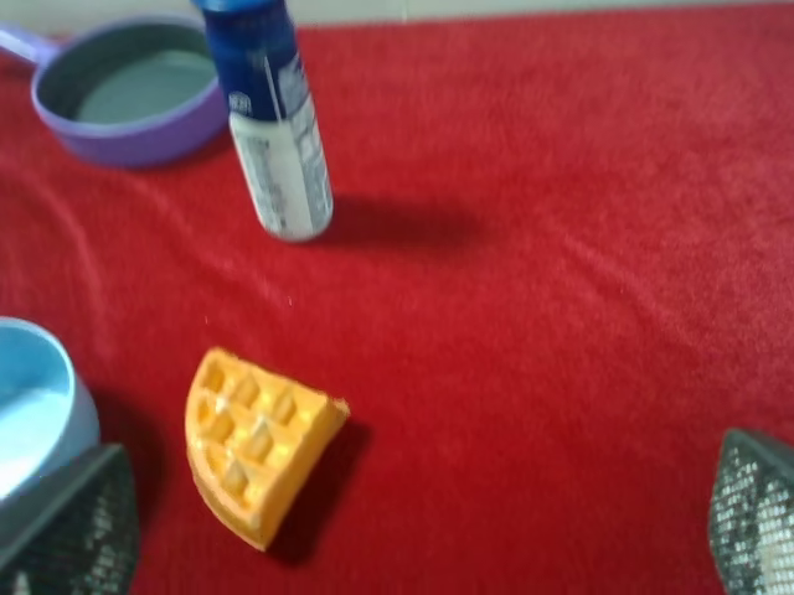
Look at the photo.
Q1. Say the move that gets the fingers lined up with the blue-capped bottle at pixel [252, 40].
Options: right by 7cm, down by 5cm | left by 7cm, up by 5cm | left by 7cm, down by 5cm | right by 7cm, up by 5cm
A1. left by 7cm, up by 5cm

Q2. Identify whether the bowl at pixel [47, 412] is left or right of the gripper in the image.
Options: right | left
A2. left

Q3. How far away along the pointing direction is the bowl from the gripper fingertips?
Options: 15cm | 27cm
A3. 27cm

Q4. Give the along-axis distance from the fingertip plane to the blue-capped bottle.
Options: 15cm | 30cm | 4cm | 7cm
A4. 30cm

